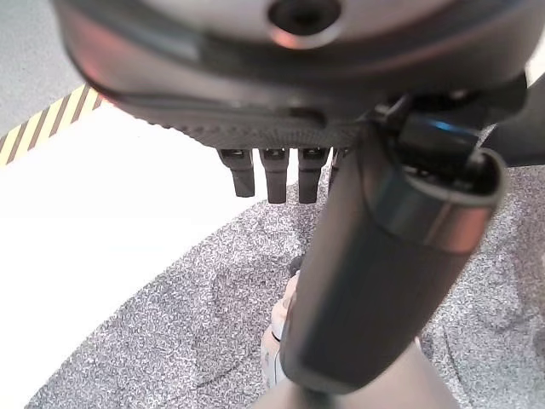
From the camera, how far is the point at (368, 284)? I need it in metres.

Somewhere near 0.057 m.

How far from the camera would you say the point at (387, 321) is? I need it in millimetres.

Looks like 62 mm.

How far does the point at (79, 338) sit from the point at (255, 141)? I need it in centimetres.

About 61.4 cm.

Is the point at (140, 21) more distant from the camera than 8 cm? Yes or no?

No.

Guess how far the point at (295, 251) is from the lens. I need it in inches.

The depth is 19.6 in.

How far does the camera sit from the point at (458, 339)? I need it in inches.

I'd say 18.3 in.

